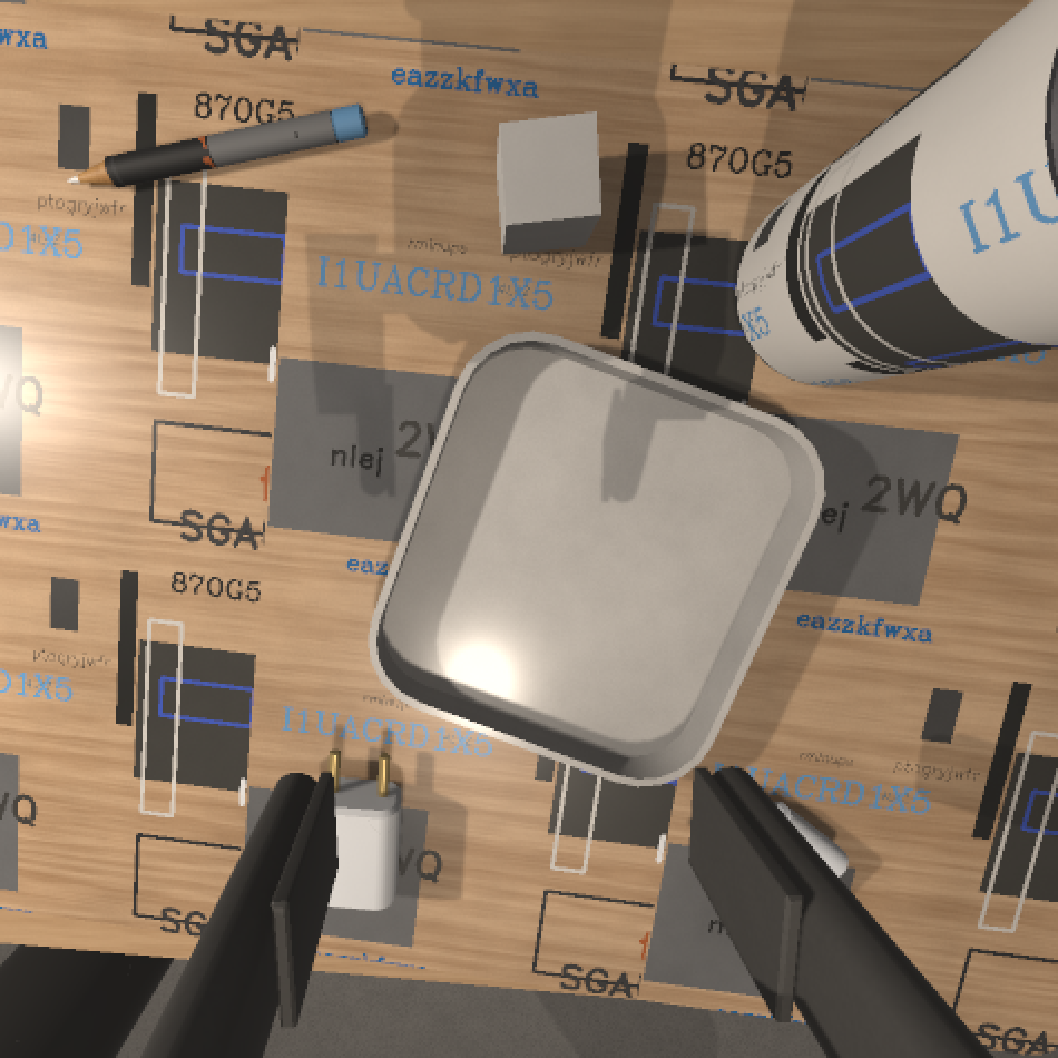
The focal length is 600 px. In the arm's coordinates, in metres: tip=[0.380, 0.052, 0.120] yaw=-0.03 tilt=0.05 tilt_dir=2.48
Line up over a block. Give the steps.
Block: pixel (549, 183)
Spot straight below the gripper: (494, 627)
Gap right in the picture ≈ 0.017 m
Gap up in the picture ≈ 0.145 m
Picture right, in the arm's axes = (cos(yaw), sin(yaw)) = (cos(-0.03), sin(-0.03)) = (1.000, -0.030)
Picture up, in the arm's axes = (-sin(yaw), cos(yaw)) = (0.030, 1.000)
Move = gap right · picture right + gap up · picture up = 0.017 · (1.000, -0.030) + 0.145 · (0.030, 1.000) = (0.021, 0.144) m
Target = tip + move = (0.380, 0.052) + (0.021, 0.144) = (0.401, 0.196) m
Length of the move = √(0.021² + 0.144²) = 0.146 m
Already lined up (within 0.02 m)? 0.146 ≥ 0.02, so no
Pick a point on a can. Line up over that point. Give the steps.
Can: pixel (978, 210)
Spot straight below the gripper: (494, 627)
Gap right in the picture ≈ 0.085 m
Gap up in the picture ≈ 0.108 m
Picture right, in the arm's axes = (cos(yaw), sin(yaw)) = (cos(-0.03), sin(-0.03)) = (1.000, -0.030)
Picture up, in the arm's axes = (-sin(yaw), cos(yaw)) = (0.030, 1.000)
Move = gap right · picture right + gap up · picture up = 0.085 · (1.000, -0.030) + 0.108 · (0.030, 1.000) = (0.088, 0.105) m
Target = tip + move = (0.380, 0.052) + (0.088, 0.105) = (0.468, 0.157) m
Length of the move = √(0.088² + 0.105²) = 0.137 m
Already lined up (within 0.02 m)? 0.137 ≥ 0.02, so no
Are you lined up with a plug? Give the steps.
Plug: pixel (366, 838)
Spot straight below the gripper: (494, 627)
Gap right in the picture ≈ -0.048 m
Gap up in the picture ≈ -0.073 m
Picture right, in the arm's axes = (cos(yaw), sin(yaw)) = (cos(-0.03), sin(-0.03)) = (1.000, -0.030)
Picture up, in the arm's axes = (-sin(yaw), cos(yaw)) = (0.030, 1.000)
Move = gap right · picture right + gap up · picture up = -0.048 · (1.000, -0.030) + (-0.073) · (0.030, 1.000) = (-0.050, -0.072) m
Target = tip + move = (0.380, 0.052) + (-0.050, -0.072) = (0.330, -0.020) m
Length of the move = √((-0.050)² + (-0.072)²) = 0.088 m
Lined up (within 0.02 m)? 0.088 ≥ 0.02, so no
